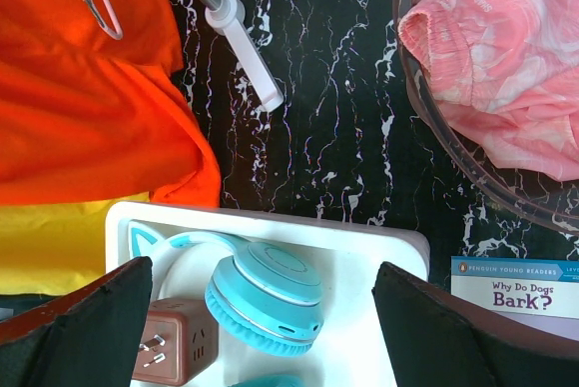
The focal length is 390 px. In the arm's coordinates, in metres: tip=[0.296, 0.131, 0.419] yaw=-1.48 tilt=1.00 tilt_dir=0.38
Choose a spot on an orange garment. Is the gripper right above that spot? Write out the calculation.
Orange garment: at (61, 112)
Going straight down, the gripper lands at: (348, 255)
Gap right in the image: about -0.315 m
Gap up in the image: about 0.156 m
Image right, in the arm's axes = (cos(yaw), sin(yaw)) = (cos(-1.48), sin(-1.48)) = (0.091, -0.996)
Image up, in the arm's axes = (-sin(yaw), cos(yaw)) = (0.996, 0.091)
Move = gap right * image right + gap up * image up = -0.315 * (0.091, -0.996) + 0.156 * (0.996, 0.091) = (0.127, 0.328) m
Target = tip + move = (0.296, 0.131) + (0.127, 0.328) = (0.423, 0.459) m
Distance to move = sqrt(0.127^2 + 0.328^2) = 0.352 m
Lined up (within 0.02 m)? 0.352 >= 0.02, so no
